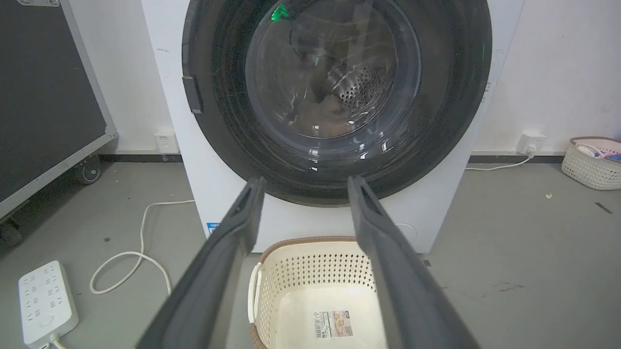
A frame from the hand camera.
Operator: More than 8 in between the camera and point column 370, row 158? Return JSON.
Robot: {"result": true}
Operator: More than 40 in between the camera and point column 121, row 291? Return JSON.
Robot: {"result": false}
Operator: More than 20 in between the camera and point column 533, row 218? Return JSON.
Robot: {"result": true}
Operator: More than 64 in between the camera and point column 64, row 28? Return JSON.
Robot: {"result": false}
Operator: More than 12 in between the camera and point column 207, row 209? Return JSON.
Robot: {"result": true}
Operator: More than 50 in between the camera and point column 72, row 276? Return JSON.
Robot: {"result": false}
